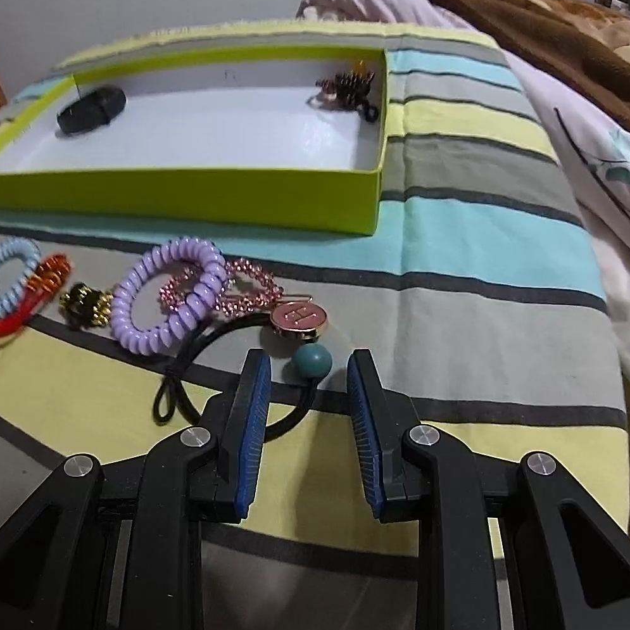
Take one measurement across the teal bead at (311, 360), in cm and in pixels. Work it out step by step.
Real size ≈ 1.2 cm
Edge pixels: (299, 348), (326, 374)
Size in pixels = √((326 − 299)² + (374 − 348)²) = 37 px
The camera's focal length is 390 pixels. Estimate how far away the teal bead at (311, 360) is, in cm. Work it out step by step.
Distance from the camera = focal length × real size ÷ size in pixels = 390 × 1.2 ÷ 37 = 12.6 cm
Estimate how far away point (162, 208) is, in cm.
17.7
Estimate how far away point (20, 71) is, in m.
0.998
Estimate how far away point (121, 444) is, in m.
0.115
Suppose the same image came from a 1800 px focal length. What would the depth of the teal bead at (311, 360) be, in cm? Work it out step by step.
Distance from the camera = focal length × real size ÷ size in pixels = 1800 × 1.2 ÷ 37 = 58.4 cm
